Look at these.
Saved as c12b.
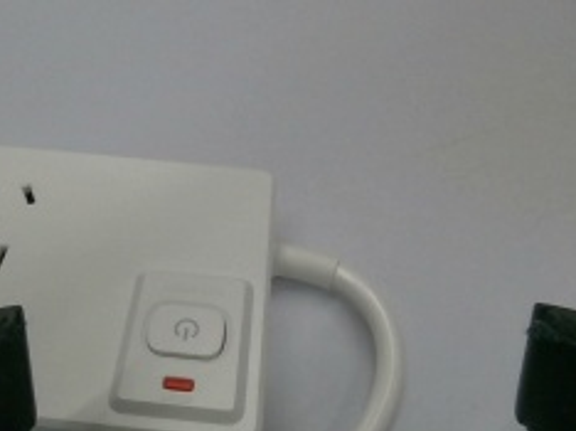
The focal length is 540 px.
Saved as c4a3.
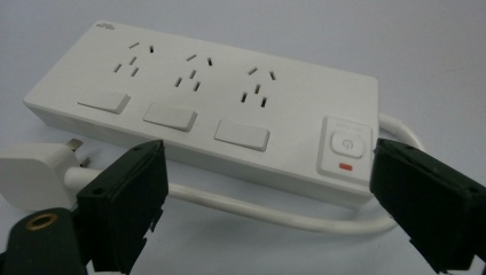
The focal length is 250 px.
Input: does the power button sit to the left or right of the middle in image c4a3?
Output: right
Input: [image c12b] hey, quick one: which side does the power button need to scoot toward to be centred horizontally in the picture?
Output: right
